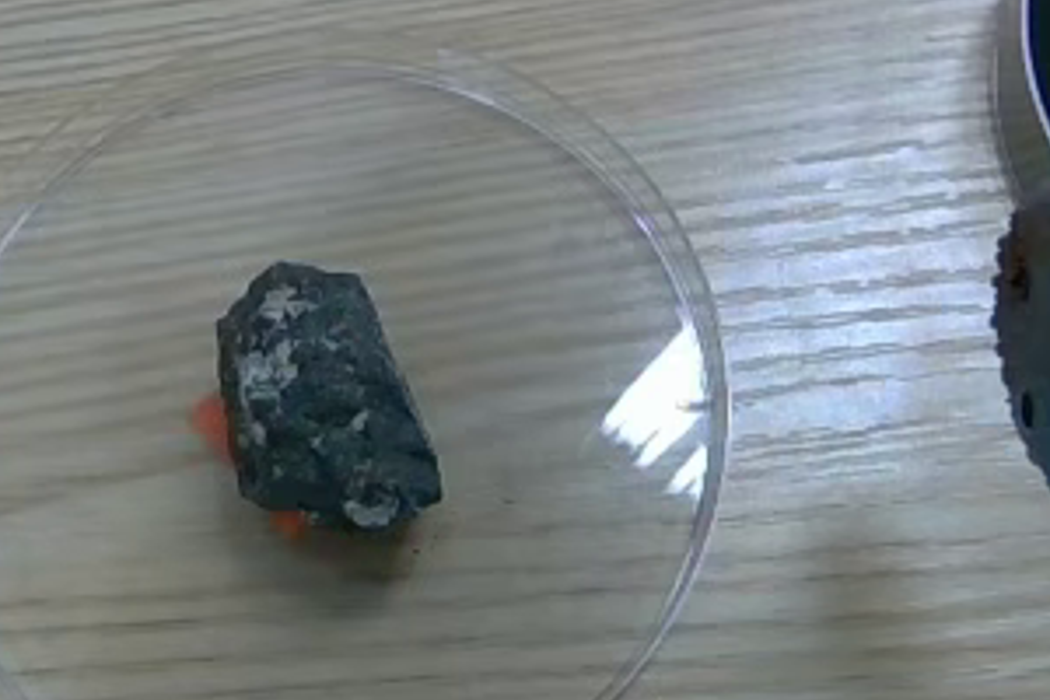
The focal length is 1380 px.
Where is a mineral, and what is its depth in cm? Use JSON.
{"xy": [327, 404], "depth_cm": 14.1}
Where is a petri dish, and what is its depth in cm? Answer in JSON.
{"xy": [15, 663], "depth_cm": 15.1}
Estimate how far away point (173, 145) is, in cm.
17.6
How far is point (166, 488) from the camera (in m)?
0.157
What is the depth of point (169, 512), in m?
0.156
